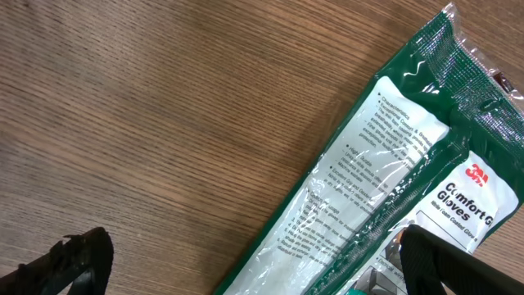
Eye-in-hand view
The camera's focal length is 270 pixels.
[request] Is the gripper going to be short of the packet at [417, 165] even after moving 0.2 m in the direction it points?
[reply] No
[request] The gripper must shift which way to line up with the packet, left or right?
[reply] Going by the photo, right.
